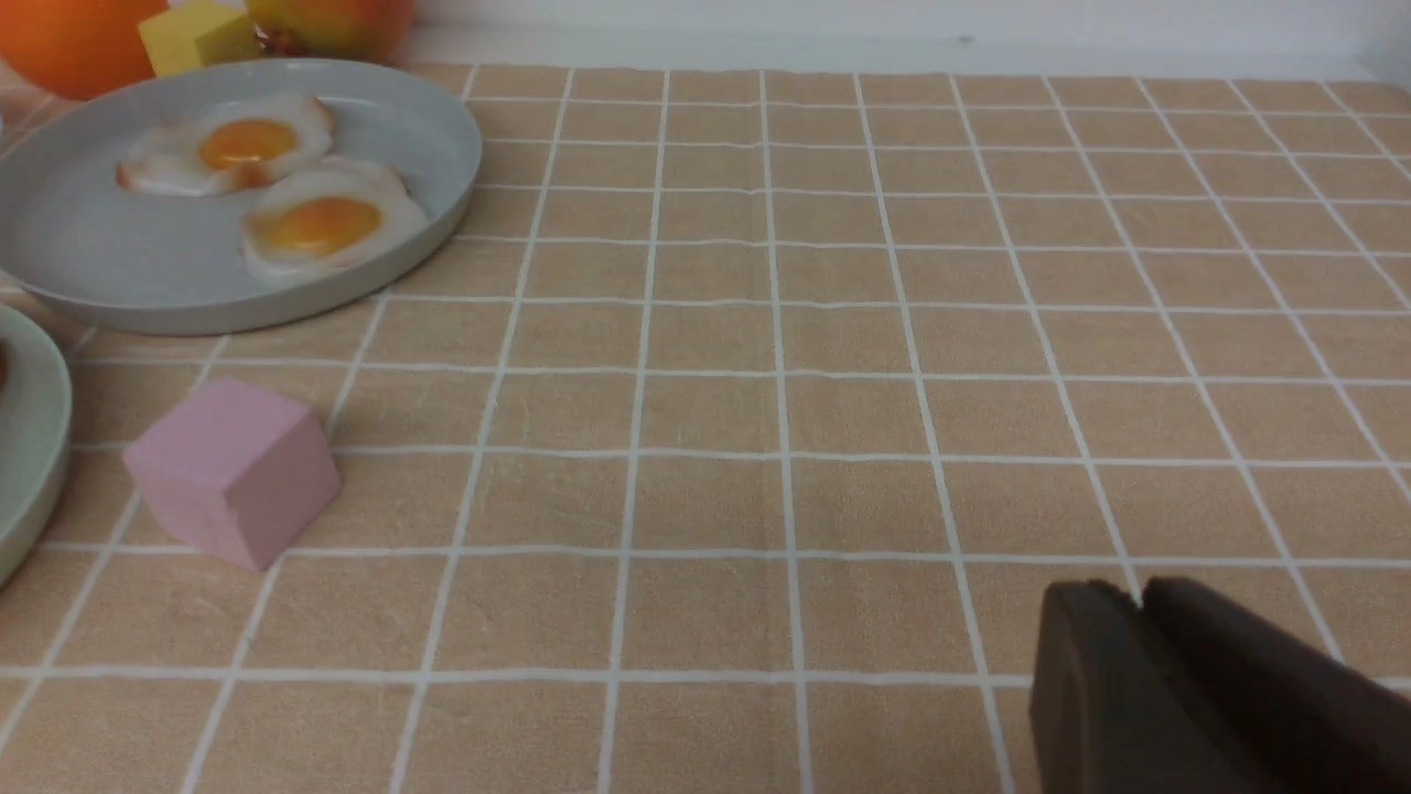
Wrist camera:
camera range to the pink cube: 260 millimetres
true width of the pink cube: 52 millimetres
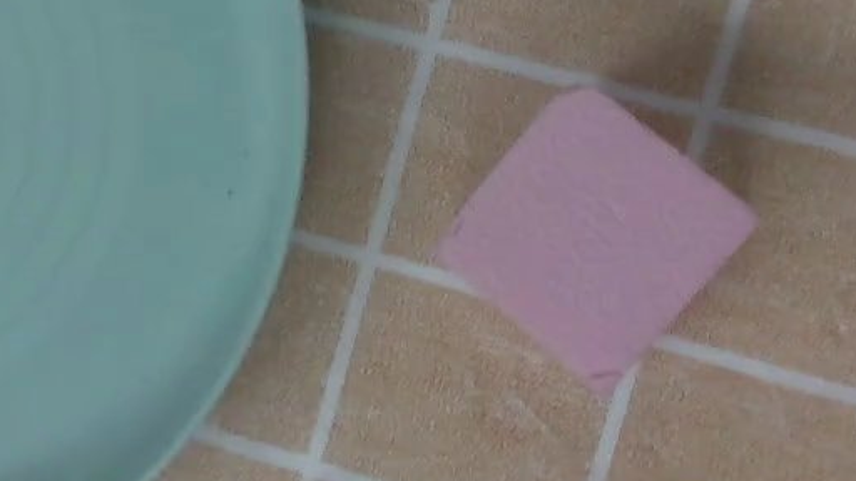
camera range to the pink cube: 228 millimetres
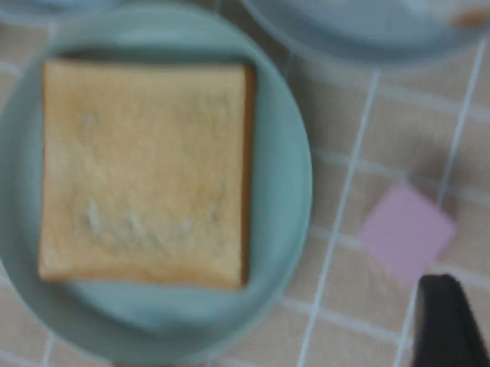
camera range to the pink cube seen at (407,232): 254 millimetres
